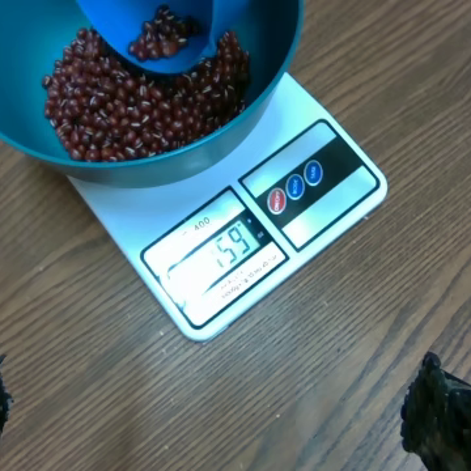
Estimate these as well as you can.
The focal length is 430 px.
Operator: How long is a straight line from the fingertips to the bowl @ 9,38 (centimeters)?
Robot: 22.7 centimeters
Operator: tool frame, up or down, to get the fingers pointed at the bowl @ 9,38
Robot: Up
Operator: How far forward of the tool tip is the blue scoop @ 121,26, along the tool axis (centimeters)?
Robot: 20.3 centimeters
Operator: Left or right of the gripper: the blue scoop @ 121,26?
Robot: Left
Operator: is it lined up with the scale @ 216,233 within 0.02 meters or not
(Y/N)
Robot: N
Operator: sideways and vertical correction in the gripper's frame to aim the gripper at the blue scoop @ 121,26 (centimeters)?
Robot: Left: 5.3 centimeters; up: 7.4 centimeters
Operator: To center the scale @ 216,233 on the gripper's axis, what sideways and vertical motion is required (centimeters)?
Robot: Right: 0.2 centimeters; down: 3.5 centimeters
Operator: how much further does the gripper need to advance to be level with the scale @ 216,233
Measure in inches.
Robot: 6.0 inches
